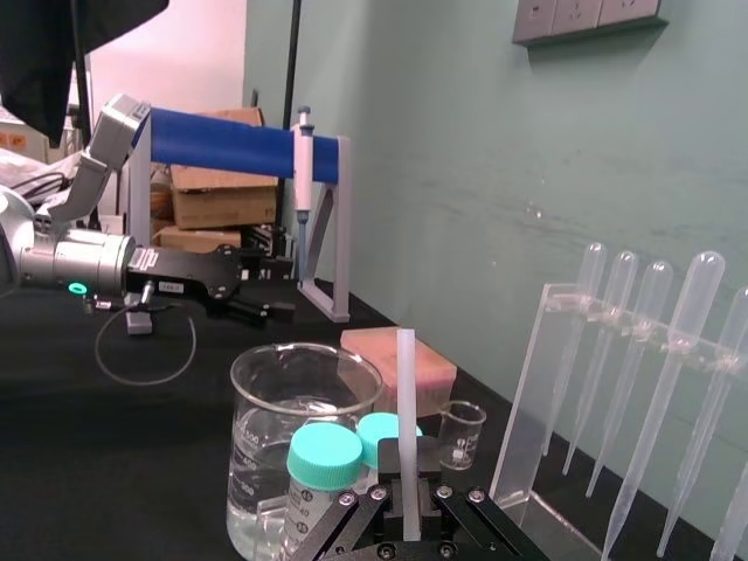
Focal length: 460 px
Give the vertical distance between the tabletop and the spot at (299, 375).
Roughly 9.9 centimeters.

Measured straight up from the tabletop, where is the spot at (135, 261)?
Roughly 13.6 centimeters.

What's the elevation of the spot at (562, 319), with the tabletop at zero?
Roughly 16.7 centimeters.

